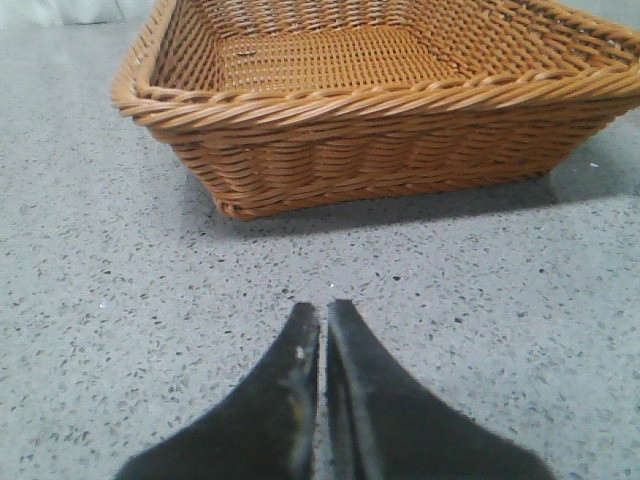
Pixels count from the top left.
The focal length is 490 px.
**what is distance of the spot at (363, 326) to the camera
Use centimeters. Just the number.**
9.8

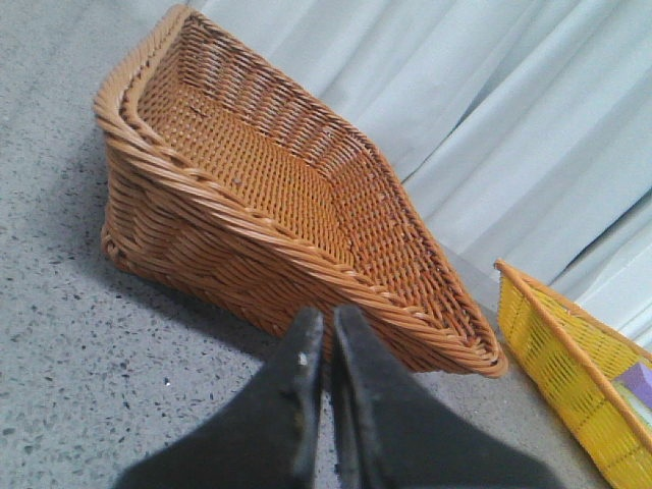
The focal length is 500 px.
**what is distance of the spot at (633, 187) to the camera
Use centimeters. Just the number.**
76.6

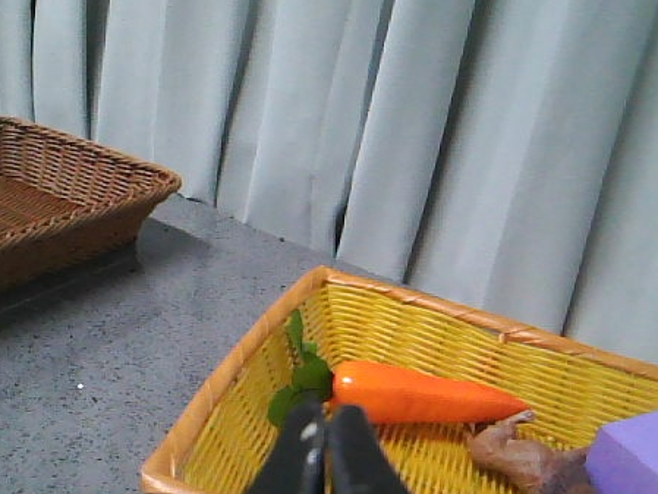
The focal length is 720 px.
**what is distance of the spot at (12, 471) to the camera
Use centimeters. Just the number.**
39.1

